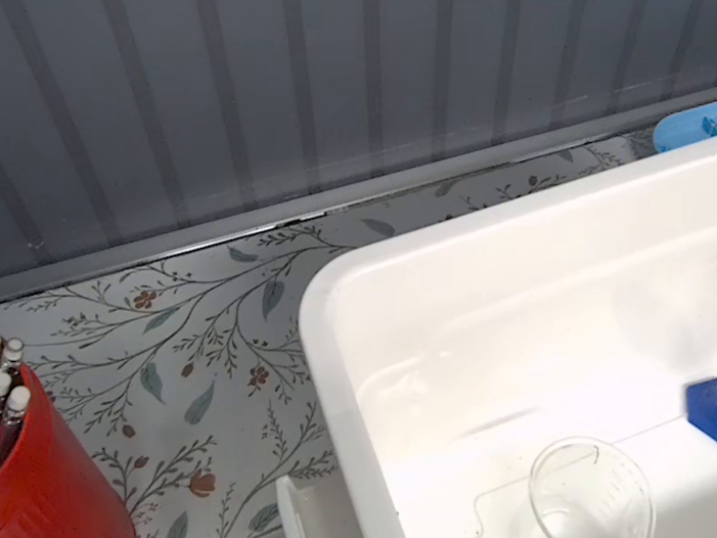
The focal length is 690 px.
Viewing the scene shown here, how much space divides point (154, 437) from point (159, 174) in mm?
195

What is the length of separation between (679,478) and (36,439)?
34.3cm

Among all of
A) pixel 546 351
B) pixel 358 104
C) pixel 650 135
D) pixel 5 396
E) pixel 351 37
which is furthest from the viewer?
pixel 650 135

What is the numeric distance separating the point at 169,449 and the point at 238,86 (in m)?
0.242

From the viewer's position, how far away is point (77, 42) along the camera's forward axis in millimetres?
441

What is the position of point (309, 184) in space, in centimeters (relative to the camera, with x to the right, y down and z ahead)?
(-4.2, -6.8, 58.7)

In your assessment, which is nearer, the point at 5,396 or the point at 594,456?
the point at 5,396

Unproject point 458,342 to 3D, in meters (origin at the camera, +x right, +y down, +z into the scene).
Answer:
(0.049, 0.033, 0.336)

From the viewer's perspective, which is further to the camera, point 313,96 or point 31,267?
point 31,267

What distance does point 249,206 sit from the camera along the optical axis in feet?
1.914

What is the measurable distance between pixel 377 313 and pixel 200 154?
284 mm

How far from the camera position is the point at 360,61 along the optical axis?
1.691 feet

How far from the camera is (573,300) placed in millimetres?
346

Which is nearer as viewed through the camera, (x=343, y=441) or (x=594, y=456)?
(x=343, y=441)

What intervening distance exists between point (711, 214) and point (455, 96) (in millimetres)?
266

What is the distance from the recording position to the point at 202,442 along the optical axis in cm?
43.3

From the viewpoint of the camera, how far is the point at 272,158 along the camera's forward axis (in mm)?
556

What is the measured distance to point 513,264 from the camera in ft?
1.033

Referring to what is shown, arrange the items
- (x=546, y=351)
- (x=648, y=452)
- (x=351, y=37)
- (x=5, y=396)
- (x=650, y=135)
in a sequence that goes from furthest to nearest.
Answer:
(x=650, y=135) > (x=351, y=37) > (x=648, y=452) > (x=546, y=351) > (x=5, y=396)

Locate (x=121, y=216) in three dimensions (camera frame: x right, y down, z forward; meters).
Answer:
(-0.190, -0.040, 0.550)

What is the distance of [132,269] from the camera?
0.540 metres

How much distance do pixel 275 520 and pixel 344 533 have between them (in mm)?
169

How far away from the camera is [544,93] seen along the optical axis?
1.946 feet
